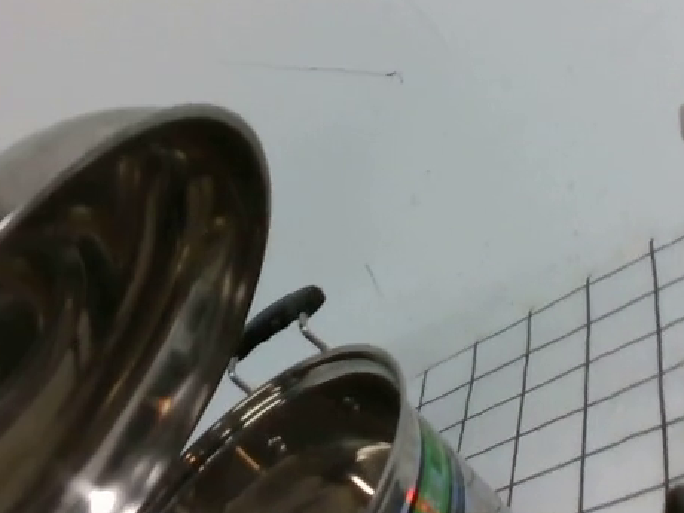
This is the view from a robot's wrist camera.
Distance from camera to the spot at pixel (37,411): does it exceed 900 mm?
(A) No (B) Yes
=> A
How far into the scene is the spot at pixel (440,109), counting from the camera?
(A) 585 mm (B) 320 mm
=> A
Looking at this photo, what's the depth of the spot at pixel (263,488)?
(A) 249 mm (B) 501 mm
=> B
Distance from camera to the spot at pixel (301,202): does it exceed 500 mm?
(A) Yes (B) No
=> A
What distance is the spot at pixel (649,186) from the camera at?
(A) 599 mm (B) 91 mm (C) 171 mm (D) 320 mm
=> A
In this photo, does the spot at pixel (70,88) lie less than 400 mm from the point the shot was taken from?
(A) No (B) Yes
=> A
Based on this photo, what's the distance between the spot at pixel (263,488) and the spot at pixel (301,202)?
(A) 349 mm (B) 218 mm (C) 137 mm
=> B
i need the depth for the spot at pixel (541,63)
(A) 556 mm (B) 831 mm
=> A
